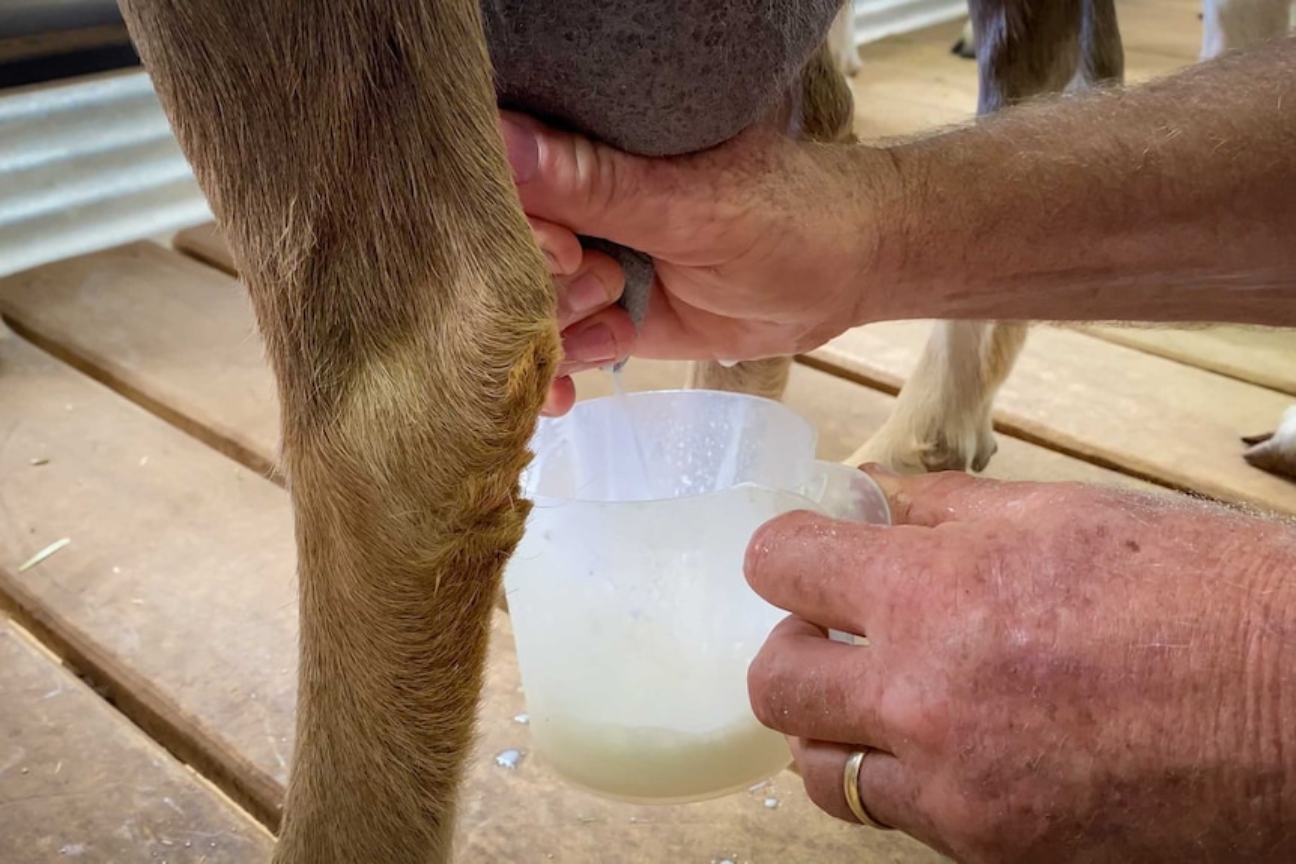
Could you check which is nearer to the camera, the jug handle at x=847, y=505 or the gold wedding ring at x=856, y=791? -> The gold wedding ring, I think.
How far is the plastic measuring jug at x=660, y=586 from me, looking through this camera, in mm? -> Its depth is about 573 mm.
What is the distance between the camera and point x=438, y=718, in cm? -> Point x=438, y=718 sits about 54 cm away.
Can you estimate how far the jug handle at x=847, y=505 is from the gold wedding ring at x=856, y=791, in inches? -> Estimated: 4 in.
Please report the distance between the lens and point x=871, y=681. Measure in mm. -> Looks like 489 mm.
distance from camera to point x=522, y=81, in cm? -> I'd estimate 55 cm.
